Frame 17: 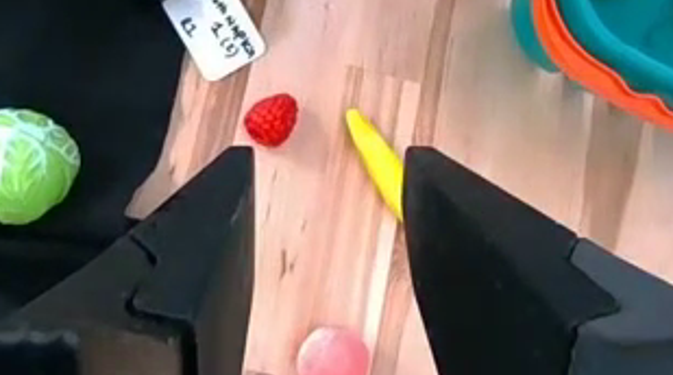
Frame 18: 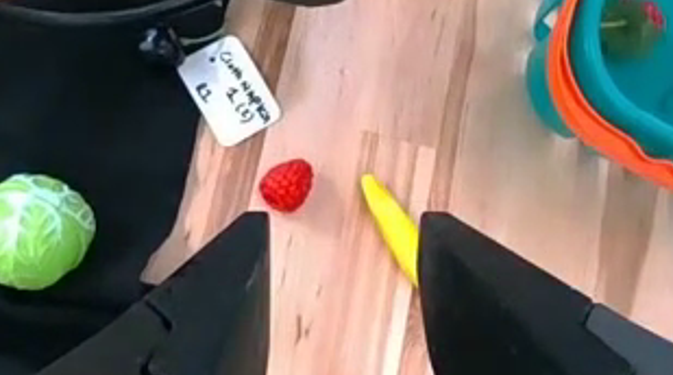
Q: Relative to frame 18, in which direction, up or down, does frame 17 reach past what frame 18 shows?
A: down
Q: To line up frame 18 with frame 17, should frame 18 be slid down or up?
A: up
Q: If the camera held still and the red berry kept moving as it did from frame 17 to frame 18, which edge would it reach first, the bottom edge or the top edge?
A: the bottom edge
